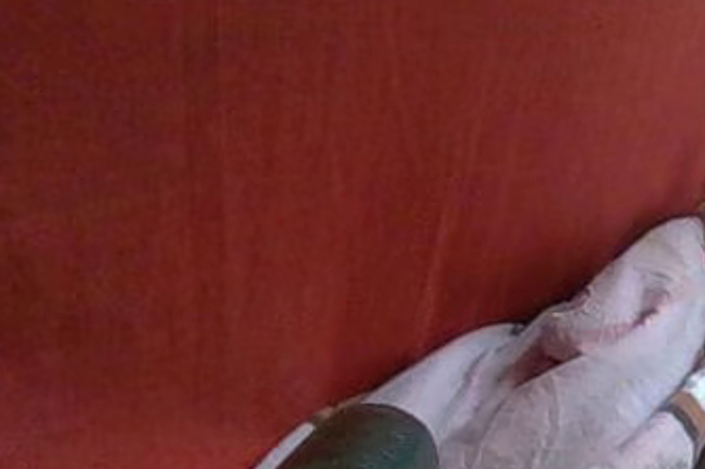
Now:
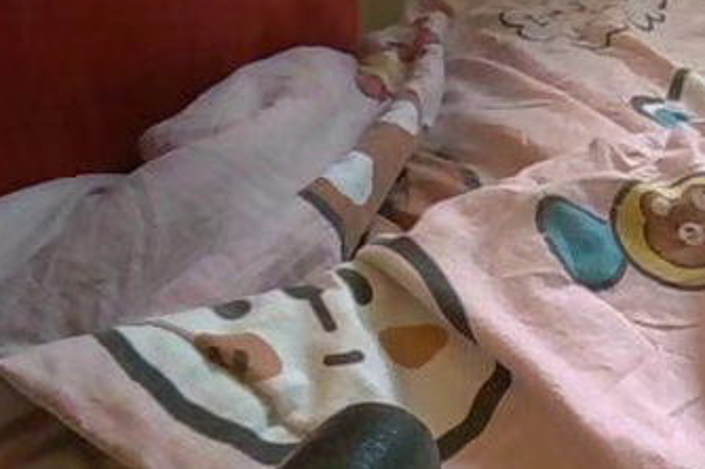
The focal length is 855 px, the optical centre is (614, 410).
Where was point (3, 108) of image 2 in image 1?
[454, 296]
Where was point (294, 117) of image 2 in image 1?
[669, 322]
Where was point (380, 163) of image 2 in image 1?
out of view
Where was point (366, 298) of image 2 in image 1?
out of view
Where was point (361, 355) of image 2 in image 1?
out of view
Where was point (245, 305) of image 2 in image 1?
out of view
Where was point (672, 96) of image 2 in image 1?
out of view
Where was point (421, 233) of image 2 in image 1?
out of view
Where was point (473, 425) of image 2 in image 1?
out of view
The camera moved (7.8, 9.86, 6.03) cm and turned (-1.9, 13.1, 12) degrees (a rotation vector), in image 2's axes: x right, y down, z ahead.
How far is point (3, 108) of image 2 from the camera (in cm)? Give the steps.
Match in image 1: (454, 296)
Lens distortion: small
Without the rotation = (454, 296) rotated by (1.9, -13.1, -12) degrees = (213, 318)
Disparity in x = 213 - 3 = 210 px
Pixels from centre = 213 - 614 = -401 px
Depth = (focal length * move right - pixels from centre * move ahead) / disparity = (855 * 7.8 - (-401) * 6.03) / 210 = (6669 - (-2418.03)) / 210 = 9087.03 / 210 = 43.3 cm
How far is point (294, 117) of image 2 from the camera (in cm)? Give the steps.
Match in image 1: (669, 322)
Lens distortion: small
Without the rotation = (669, 322) rotated by (1.9, -13.1, -12) degrees = (450, 303)
Disparity in y = 303 - 117 = 186 px
Pixels from centre = 303 - 410 = -107 px
Depth = (focal length * move down - pixels from centre * move ahead) / disparity = (855 * 9.86 - (-107) * 6.03) / 186 = (8430.3 - (-645.21)) / 186 = 9075.51 / 186 = 48.8 cm
